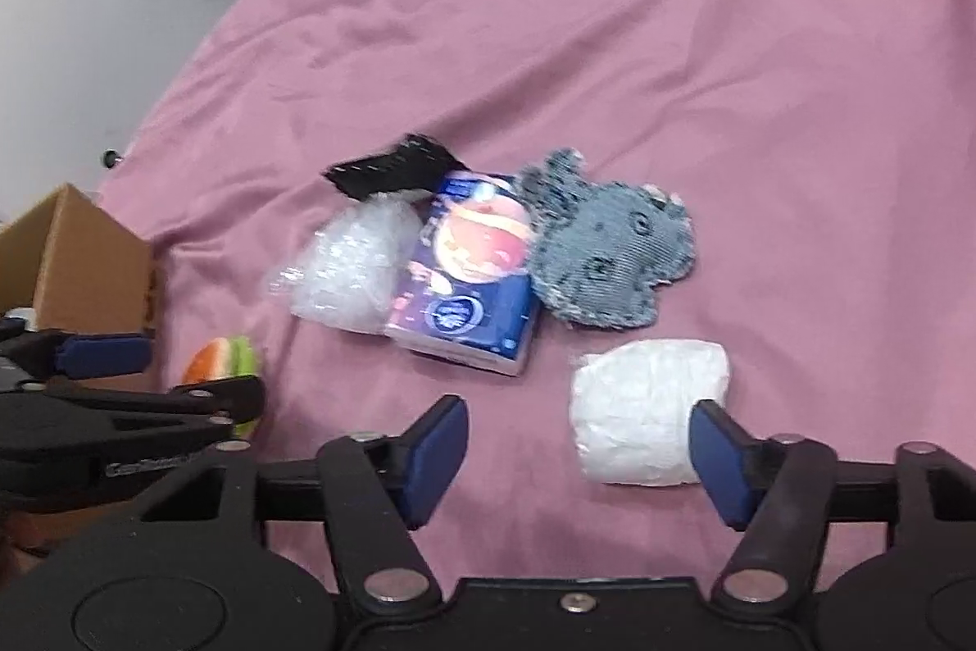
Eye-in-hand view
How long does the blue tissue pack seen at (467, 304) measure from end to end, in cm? 7.6 cm.
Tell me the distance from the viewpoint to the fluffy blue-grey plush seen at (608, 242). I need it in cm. 22.0 cm.
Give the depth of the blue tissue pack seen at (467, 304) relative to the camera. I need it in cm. 21.9 cm.
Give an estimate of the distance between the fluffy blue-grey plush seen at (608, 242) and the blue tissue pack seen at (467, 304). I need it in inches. 2.2 in.
